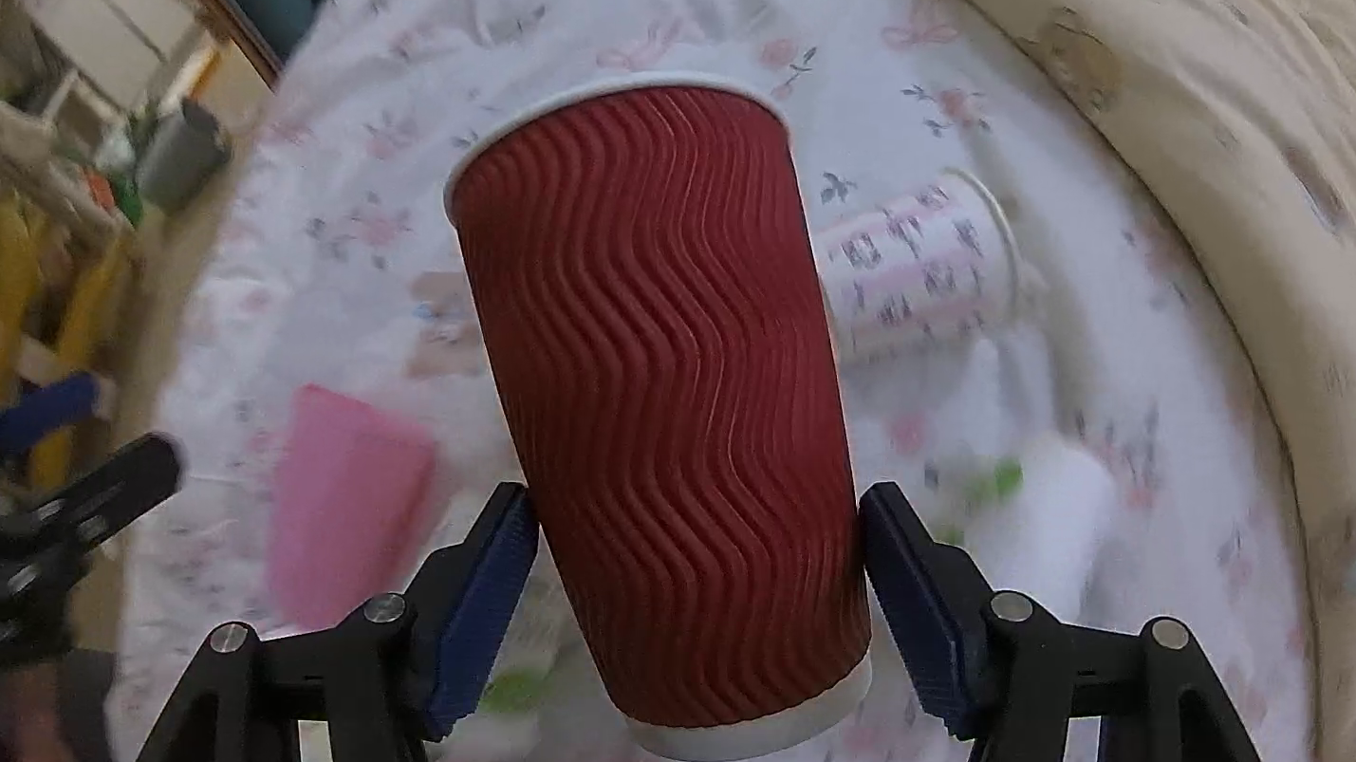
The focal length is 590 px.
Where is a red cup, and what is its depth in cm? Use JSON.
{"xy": [659, 375], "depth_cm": 9.0}
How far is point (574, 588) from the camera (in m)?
0.102
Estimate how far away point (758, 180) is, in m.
0.101
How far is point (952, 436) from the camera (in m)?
0.224
